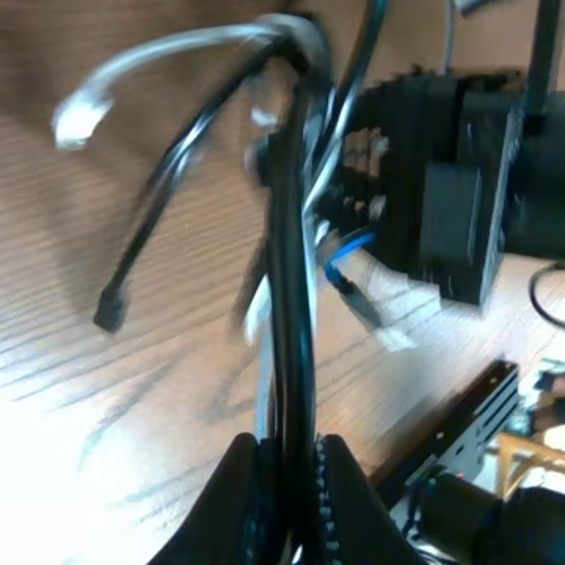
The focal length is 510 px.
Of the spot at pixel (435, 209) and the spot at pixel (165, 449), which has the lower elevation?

spot at pixel (165, 449)

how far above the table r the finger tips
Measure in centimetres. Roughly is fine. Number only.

18

